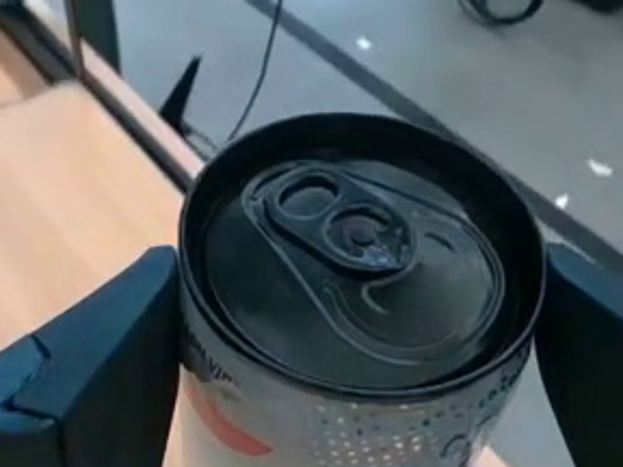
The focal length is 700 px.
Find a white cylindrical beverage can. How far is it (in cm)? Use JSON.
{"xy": [364, 249], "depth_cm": 10.1}
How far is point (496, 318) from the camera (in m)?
0.095
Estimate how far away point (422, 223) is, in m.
0.107
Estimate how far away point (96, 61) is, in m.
0.472
